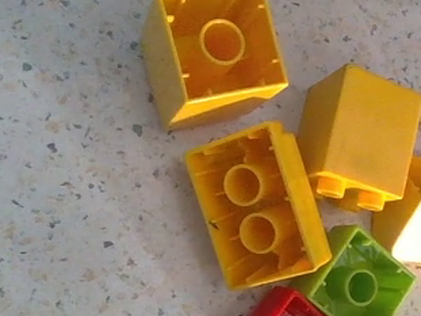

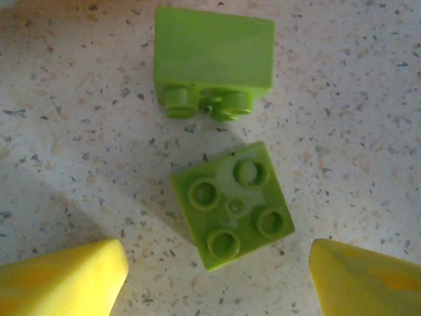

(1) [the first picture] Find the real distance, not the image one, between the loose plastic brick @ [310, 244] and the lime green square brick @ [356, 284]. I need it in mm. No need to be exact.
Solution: 35 mm.
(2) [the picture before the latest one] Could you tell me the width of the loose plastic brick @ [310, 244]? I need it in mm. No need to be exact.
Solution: 35 mm.
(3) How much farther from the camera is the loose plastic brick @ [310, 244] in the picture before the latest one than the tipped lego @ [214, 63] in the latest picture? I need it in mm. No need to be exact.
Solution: 96 mm.
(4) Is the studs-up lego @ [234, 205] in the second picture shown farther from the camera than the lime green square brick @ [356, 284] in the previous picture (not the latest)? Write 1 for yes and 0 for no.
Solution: 0
